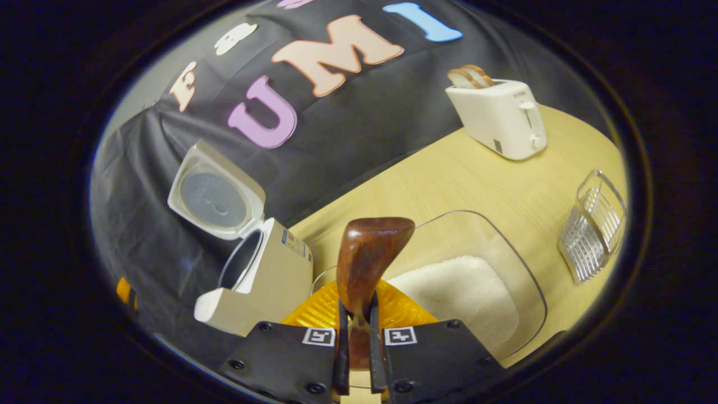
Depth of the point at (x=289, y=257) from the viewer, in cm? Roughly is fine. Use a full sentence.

The distance from the camera to the point at (x=289, y=257) is 30 centimetres.

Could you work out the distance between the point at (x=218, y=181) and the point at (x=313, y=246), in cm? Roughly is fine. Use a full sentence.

Measured in 3D, the distance from the point at (x=218, y=181) to the point at (x=313, y=246) is 33 centimetres.

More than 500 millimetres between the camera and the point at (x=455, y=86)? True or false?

false

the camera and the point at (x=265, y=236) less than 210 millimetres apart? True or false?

false

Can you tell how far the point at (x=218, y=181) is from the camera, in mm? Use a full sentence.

The depth of the point at (x=218, y=181) is 287 millimetres.

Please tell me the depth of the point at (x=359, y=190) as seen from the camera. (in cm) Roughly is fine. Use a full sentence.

The camera is separated from the point at (x=359, y=190) by 59 centimetres.

